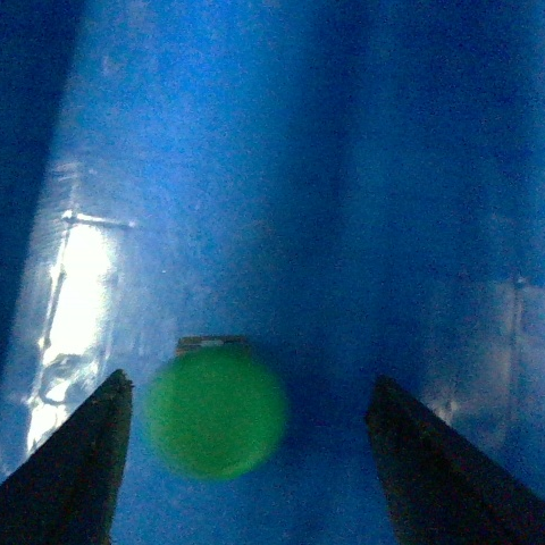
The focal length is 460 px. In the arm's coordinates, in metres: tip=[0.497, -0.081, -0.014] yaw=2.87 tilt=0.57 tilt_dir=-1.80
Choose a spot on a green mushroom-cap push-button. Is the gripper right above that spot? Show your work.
Green mushroom-cap push-button: at (216, 412)
Where the gripper would land: (243, 374)
Offset right in the image ~ -0.007 m
Offset up in the image ~ -0.009 m
Image right, in the arm's axes = (cos(yaw), sin(yaw)) = (cos(2.87), sin(2.87)) = (-0.963, 0.268)
Image up, in the arm's axes = (-sin(yaw), cos(yaw)) = (-0.268, -0.963)
Move = offset right * image right + offset up * image up = -0.007 * (-0.963, 0.268) + (-0.009) * (-0.268, -0.963) = (0.009, 0.007) m
New position = tip + move = (0.497, -0.081) + (0.009, 0.007) = (0.506, -0.074) m
Length of the move = sqrt(0.009**2 + 0.007**2) = 0.011 m
Lined up (within 0.02 m)? 0.011 < 0.02, so yes
